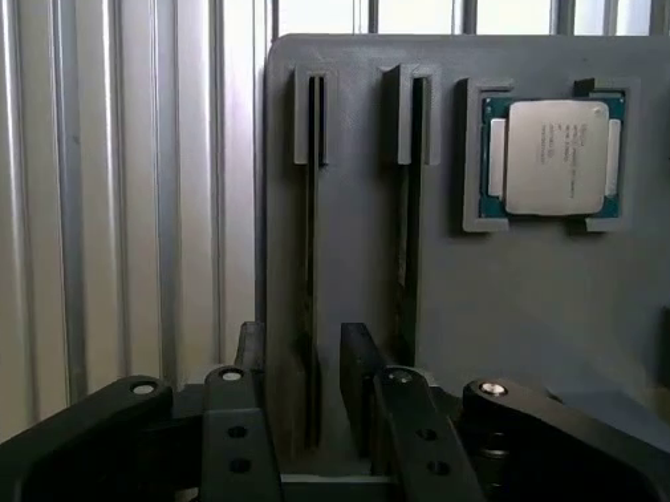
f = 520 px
> For a 6 cm opening, is the processor chip narrow enough? Return a boolean.
True
> distance from camera to the processor chip? A rough figure will do.
Approx. 19 cm.
